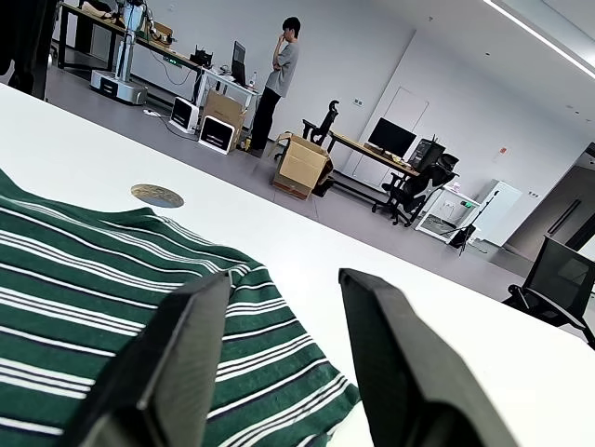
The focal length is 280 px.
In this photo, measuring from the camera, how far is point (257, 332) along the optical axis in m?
0.231

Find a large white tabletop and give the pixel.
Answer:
(482,317)

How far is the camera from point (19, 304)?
0.162 m

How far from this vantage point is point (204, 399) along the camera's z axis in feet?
0.241

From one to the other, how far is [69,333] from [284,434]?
0.141 metres

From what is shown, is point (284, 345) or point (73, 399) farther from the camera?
point (284, 345)

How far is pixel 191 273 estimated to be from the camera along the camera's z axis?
0.262m

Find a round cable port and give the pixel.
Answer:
[155,196]

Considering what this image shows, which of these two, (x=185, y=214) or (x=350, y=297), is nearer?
(x=350, y=297)

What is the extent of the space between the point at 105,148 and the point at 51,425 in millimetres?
383

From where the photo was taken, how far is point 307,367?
8.78 inches

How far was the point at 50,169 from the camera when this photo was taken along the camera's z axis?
0.309 meters

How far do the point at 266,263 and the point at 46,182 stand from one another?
9.58 inches

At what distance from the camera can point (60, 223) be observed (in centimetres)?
23.3

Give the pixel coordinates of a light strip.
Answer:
(541, 38)

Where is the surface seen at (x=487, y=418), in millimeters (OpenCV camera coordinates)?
(34, 30, 49)

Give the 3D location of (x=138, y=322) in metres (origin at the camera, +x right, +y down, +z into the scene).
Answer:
(-0.105, 0.053, 0.192)

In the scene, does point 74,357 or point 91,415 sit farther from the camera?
point 74,357

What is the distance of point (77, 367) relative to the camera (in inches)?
5.89

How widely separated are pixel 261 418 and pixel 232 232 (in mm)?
231
